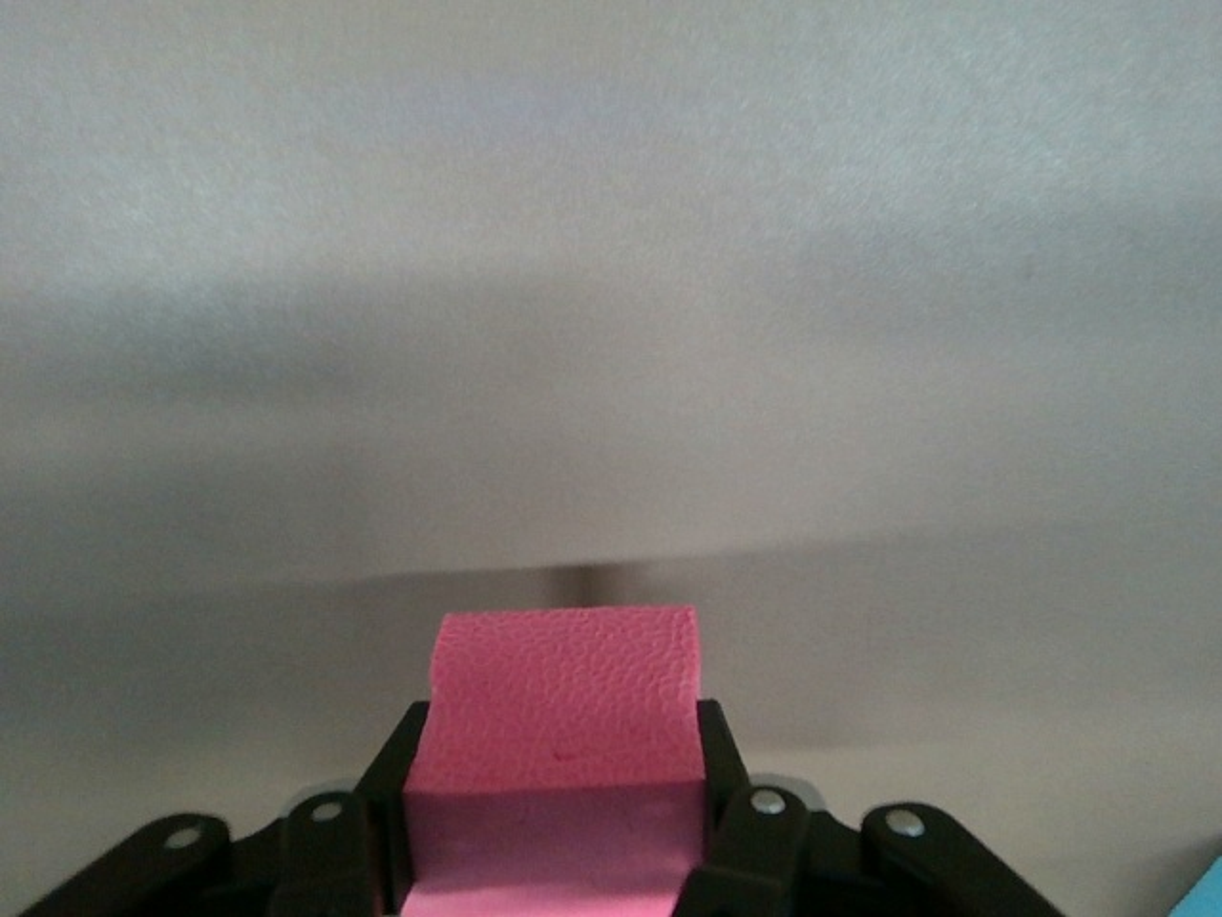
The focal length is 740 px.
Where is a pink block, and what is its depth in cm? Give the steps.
Pixel: (554, 793)
Opposite edges: (415, 762), (701, 762)
Apparent size = 701 − 415 = 286 px
Actual size ≈ 5.0 cm
Distance from the camera = focal length × actual size ÷ apparent size = 740 × 5.0 ÷ 286 = 12.9 cm
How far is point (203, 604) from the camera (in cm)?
21.9
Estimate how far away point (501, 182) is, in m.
0.18
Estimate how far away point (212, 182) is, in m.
0.18
